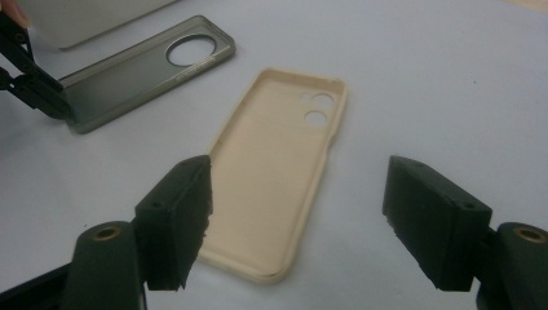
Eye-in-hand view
- pixel column 244, row 88 observed depth: 10.0 inches.
- pixel column 102, row 124 observed depth: 9.4 inches.
- the beige phone case at pixel column 278, row 168 observed depth: 7.9 inches.
- pixel column 295, row 53 observed depth: 10.9 inches.
- pixel column 78, row 98 observed depth: 10.3 inches.
